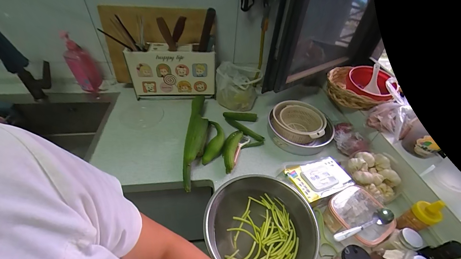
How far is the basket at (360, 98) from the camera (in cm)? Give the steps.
Edge pixels: (328, 95), (392, 96)
Real span parallel to the image plane ≈ 27.1 cm
Span in the image = √((392 − 328)² + (96 − 95)²) = 64 px
Focal length ≈ 210 px
Distance = focal length × real span / span in the image = 210 × 27.1 / 64 = 88.9 cm
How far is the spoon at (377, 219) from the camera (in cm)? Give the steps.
Edge pixels: (333, 234), (393, 213)
Real span parallel to the image plane ≈ 15.4 cm
Span in the image = √((393 − 333)² + (234 − 213)²) = 64 px
Distance = focal length × real span / span in the image = 210 × 15.4 / 64 = 50.5 cm
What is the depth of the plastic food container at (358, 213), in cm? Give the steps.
Edge pixels: (332, 196), (382, 241)
Real span parallel to the image plane ≈ 18.5 cm
Span in the image = √((382 − 332)² + (241 − 196)²) = 67 px
Distance = focal length × real span / span in the image = 210 × 18.5 / 67 = 58.0 cm
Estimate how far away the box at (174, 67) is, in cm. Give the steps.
Edge pixels: (128, 70), (215, 67)
Real span parallel to the image plane ≈ 38.9 cm
Span in the image = √((215 − 128)² + (70 − 67)²) = 87 px
Distance = focal length × real span / span in the image = 210 × 38.9 / 87 = 93.9 cm
